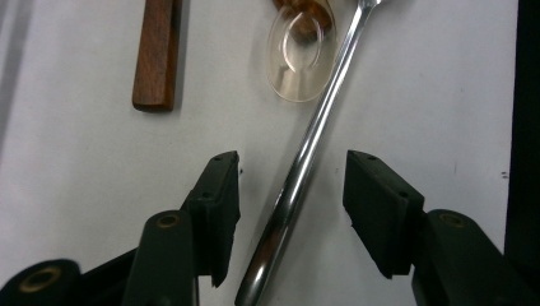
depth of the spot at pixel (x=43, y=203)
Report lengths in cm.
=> Approx. 12.0 cm
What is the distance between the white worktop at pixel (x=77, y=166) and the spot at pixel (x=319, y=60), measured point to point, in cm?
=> Approx. 11.6 cm
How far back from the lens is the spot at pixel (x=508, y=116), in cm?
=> Approx. 11.7 cm
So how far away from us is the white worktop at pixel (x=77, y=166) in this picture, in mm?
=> Approx. 121 mm
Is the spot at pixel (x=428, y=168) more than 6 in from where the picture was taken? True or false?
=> False
